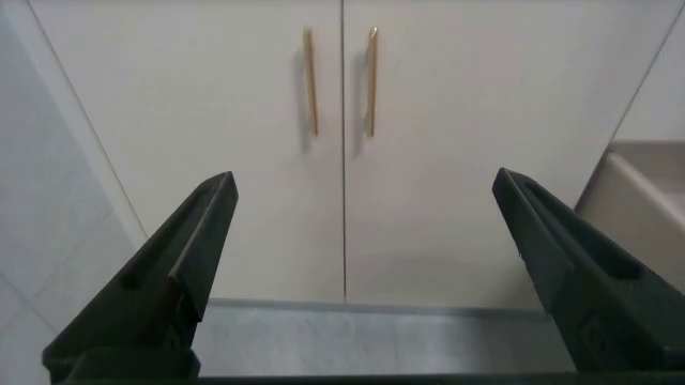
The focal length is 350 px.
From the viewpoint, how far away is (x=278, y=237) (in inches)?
26.53

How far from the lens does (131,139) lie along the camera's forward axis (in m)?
0.550

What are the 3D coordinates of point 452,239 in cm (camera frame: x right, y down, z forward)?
(21.1, 7.4, 65.6)

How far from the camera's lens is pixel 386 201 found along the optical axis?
1.993 ft

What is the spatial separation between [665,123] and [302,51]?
52.8cm

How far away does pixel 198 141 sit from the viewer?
547mm

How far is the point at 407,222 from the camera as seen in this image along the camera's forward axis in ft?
2.087

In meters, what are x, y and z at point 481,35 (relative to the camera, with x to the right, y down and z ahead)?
(0.176, -0.206, 0.431)

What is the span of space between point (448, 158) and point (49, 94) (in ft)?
2.003

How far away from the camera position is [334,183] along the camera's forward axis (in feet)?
1.928

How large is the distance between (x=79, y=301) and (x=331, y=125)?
1.699 ft

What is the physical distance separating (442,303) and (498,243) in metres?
0.211

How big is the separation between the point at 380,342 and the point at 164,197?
0.581m

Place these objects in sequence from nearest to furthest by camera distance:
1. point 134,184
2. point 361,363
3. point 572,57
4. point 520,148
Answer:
1. point 572,57
2. point 520,148
3. point 134,184
4. point 361,363

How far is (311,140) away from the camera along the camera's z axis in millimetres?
539

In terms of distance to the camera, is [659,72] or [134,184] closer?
[659,72]

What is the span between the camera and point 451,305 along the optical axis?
2.599 feet

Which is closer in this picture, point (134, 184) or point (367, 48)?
point (367, 48)

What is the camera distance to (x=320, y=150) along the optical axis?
1.798ft

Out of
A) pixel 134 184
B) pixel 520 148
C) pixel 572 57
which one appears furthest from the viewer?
pixel 134 184

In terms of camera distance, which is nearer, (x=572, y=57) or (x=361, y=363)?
(x=572, y=57)

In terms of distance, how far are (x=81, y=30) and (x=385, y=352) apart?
0.823 m

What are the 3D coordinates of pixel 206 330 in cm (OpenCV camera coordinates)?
(-33.4, 32.6, 86.2)
